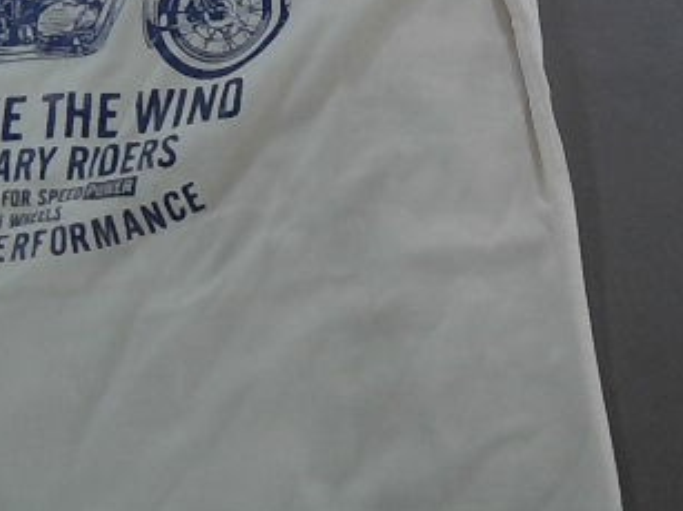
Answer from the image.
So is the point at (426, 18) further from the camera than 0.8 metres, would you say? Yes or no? no
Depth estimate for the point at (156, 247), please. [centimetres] about 34.1 centimetres
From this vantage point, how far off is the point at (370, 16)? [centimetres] about 35.4 centimetres
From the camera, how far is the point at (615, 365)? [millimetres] about 304 millimetres
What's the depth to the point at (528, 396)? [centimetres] about 30.6 centimetres
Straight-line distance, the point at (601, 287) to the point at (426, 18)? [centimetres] about 11.2 centimetres
